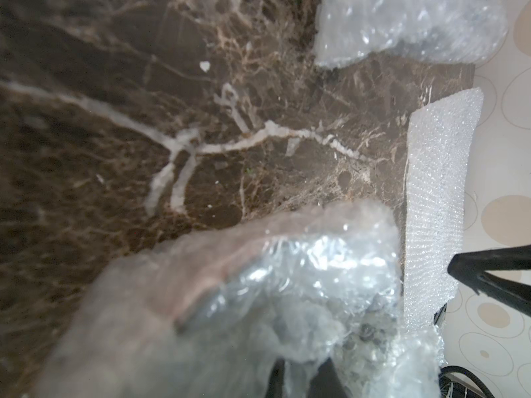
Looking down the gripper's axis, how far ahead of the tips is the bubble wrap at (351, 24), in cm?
Approx. 4 cm
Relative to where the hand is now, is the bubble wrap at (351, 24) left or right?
Right
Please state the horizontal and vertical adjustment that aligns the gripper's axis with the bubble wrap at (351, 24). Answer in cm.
Right 2 cm, up 10 cm
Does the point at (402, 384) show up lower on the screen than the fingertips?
Yes
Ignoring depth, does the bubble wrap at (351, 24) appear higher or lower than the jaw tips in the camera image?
Higher
